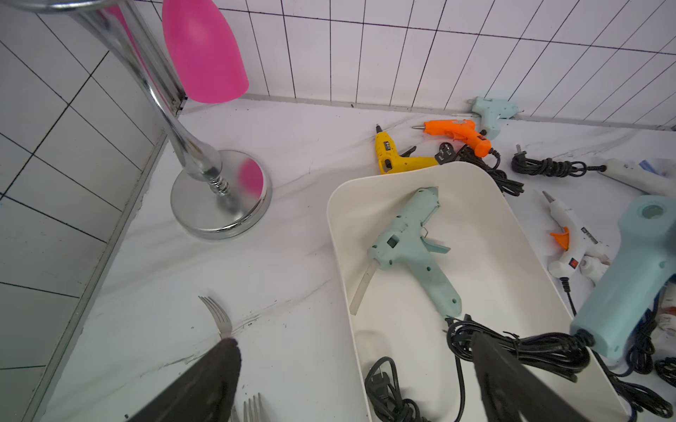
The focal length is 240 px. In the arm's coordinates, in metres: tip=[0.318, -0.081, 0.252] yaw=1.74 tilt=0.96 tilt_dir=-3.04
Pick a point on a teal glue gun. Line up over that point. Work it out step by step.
Teal glue gun: pixel (400, 243)
Going straight down, the gripper lands at: (328, 346)
Error right in the picture: about 0.098 m
Error up in the picture: about 0.122 m
Picture right, in the arm's axes = (cos(yaw), sin(yaw)) = (cos(1.74), sin(1.74)) = (-0.168, 0.986)
Picture up, in the arm's axes = (-sin(yaw), cos(yaw)) = (-0.986, -0.168)
Move = error right * picture right + error up * picture up = 0.098 * (-0.168, 0.986) + 0.122 * (-0.986, -0.168) = (-0.137, 0.076) m
Target = tip + move = (0.318, -0.081) + (-0.137, 0.076) = (0.181, -0.005) m
Distance to move = sqrt((-0.137)^2 + 0.076^2) = 0.157 m
Lined up already (within 0.02 m)? 0.157 >= 0.02, so no
